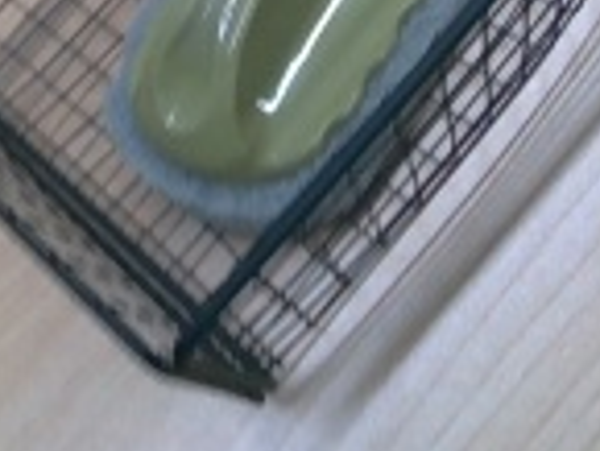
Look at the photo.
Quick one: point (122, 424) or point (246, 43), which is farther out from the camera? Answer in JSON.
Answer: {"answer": "point (122, 424)"}
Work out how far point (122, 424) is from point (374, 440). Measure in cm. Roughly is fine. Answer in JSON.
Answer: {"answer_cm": 7}
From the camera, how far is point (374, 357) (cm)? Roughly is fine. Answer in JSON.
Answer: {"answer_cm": 23}
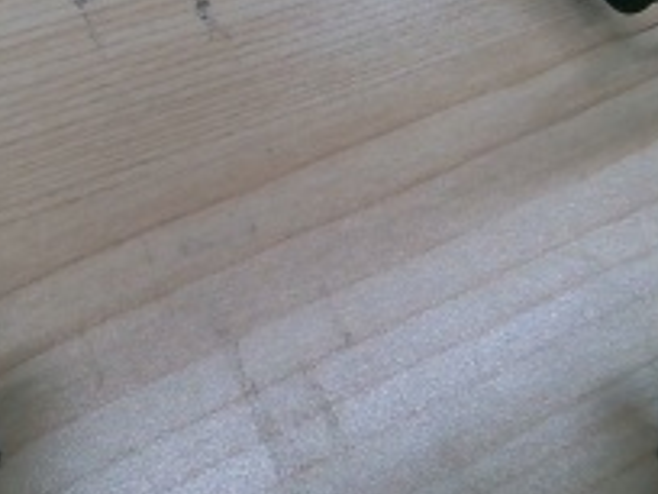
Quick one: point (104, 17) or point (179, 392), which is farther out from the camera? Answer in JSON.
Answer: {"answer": "point (104, 17)"}
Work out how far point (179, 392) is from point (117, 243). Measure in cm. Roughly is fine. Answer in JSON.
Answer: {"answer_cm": 3}
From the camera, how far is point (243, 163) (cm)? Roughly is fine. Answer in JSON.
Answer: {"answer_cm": 12}
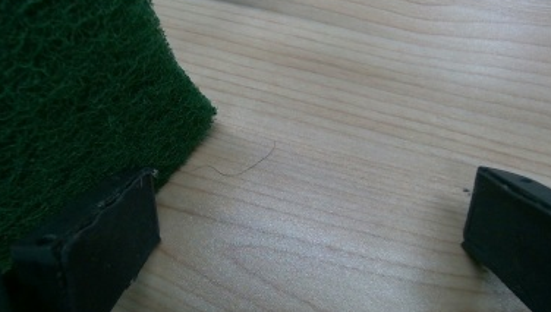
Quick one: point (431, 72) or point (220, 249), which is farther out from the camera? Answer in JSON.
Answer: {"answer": "point (431, 72)"}
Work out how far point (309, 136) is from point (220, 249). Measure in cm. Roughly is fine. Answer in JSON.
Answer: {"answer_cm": 5}
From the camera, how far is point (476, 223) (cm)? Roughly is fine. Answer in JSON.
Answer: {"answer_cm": 8}
